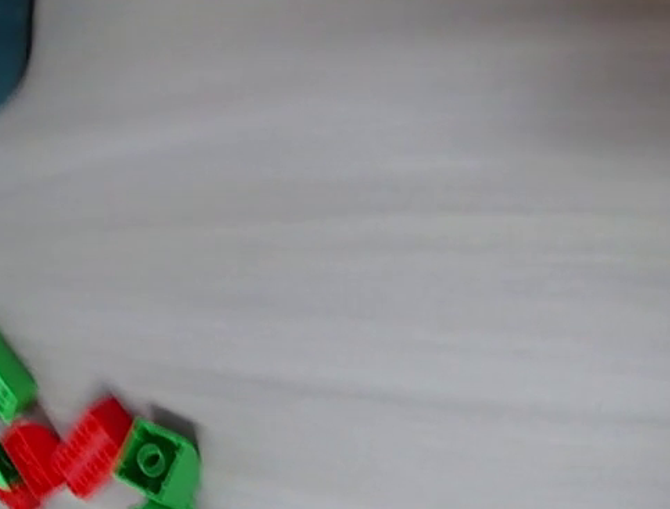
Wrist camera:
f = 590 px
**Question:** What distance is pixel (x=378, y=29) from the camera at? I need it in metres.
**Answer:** About 0.19 metres from the camera.

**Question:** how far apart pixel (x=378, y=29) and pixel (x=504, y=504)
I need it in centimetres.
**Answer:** roughly 18 centimetres

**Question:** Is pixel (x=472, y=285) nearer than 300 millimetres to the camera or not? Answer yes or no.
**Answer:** Yes.

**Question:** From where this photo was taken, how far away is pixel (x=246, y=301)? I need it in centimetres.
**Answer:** It's 23 centimetres away.

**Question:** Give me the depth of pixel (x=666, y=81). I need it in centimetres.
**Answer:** 15 centimetres, roughly.

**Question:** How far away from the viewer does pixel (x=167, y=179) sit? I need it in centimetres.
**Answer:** About 24 centimetres.

